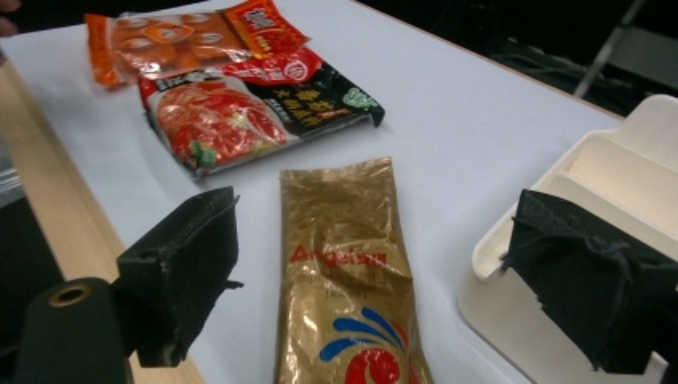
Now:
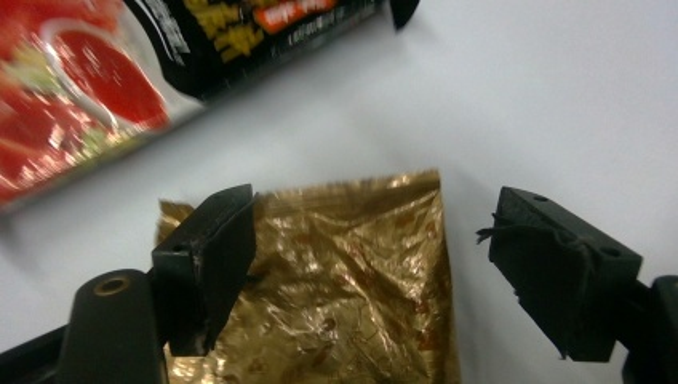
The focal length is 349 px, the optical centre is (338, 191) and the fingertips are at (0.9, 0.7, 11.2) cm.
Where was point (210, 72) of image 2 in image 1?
[302, 128]
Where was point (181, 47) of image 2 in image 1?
[288, 121]
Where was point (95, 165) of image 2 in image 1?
[254, 155]
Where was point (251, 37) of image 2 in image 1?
[317, 120]
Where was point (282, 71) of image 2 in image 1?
[325, 137]
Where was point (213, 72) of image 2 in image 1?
[303, 129]
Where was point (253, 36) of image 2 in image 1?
[318, 119]
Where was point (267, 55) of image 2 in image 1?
[325, 125]
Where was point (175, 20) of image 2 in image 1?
[285, 112]
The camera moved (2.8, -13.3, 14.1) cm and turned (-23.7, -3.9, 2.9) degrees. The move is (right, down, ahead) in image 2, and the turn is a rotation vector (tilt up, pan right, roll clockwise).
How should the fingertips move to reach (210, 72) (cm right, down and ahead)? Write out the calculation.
Match in image 1: (302, 128)
Lens distortion: small
Corrected for the turn = (302, 128) rotated by (23.7, 3.9, -2.9) degrees = (314, -41)
Shift in y = -41 - 72 = -113 px
Pixels from centre = -41 - 191 = -232 px
Depth = (focal length * move down - pixels from centre * move ahead) / shift = (349 * (-13.3) - (-232) * 14.1) / (-113) = (-4641.7 - (-3271.2)) / (-113) = -1370.5 / (-113) = 12.1 cm
Right of the camera = (x - centre x) * depth / focal length = (210 - 338) * 12.1 / 349 = -4.4 cm
Down from the camera = (y - centre y) * depth / focal length = (72 - 191) * 12.1 / 349 = -4.1 cm
From the fingertips = (right, down, depth) - fingertips = (-4.4, -4.1, 12.1) - (0.9, 0.7, 11.2) = (-5.3, -4.8, 0.9) cm
Between the fingers? no
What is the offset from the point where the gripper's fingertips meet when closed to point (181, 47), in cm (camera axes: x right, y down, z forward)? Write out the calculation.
Match in image 1: (288, 121)
Lens distortion: small
Corrected for the turn = (288, 121) rotated by (23.7, 3.9, -2.9) degrees = (297, -49)
Shift in x = 297 - 181 = 116 px
Pixels from centre = 297 - 338 = -41 px
Depth = (focal length * move right - pixels from centre * move ahead) / shift = (349 * 2.8 - (-41) * 14.1) / 116 = (977.2 - (-578.1)) / 116 = 1555.3 / 116 = 13.4 cm
Right of the camera = (x - centre x) * depth / focal length = (181 - 338) * 13.4 / 349 = -6.0 cm
Down from the camera = (y - centre y) * depth / focal length = (47 - 191) * 13.4 / 349 = -5.5 cm
From the fingertips = (right, down, depth) - fingertips = (-6.0, -5.5, 13.4) - (0.9, 0.7, 11.2) = (-6.9, -6.2, 2.2) cm
Between the fingers? no
